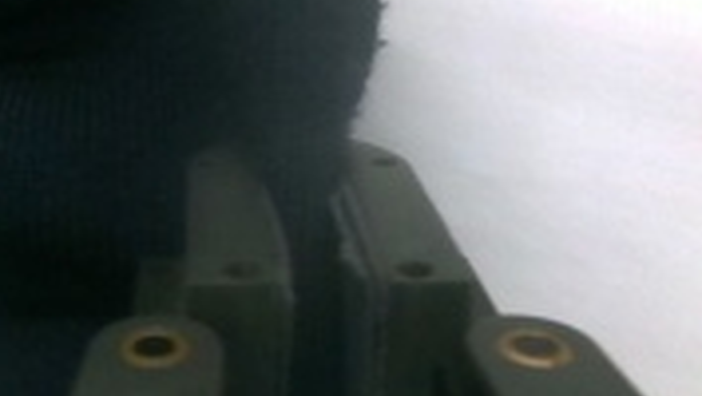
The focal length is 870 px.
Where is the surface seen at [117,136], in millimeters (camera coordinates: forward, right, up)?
(125, -35, 9)

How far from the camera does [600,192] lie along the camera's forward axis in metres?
0.15

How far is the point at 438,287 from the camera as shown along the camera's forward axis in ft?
0.27

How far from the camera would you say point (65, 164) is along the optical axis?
0.12 m

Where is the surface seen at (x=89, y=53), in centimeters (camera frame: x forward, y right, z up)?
(13.1, -4.1, 2.3)

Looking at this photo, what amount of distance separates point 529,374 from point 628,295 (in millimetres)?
78

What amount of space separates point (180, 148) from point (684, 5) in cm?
10.3

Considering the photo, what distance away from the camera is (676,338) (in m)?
0.14

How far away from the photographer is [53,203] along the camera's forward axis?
0.12m

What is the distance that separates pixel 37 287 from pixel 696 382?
0.10 metres

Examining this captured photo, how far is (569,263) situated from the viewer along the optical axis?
14.6 centimetres

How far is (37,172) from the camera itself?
0.394 feet

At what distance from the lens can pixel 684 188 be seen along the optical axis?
15.4 centimetres

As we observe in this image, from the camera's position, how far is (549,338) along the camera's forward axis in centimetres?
7.6

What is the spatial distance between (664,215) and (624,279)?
14 millimetres

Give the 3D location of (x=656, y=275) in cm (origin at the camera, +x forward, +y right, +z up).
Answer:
(14.6, 4.7, -1.2)
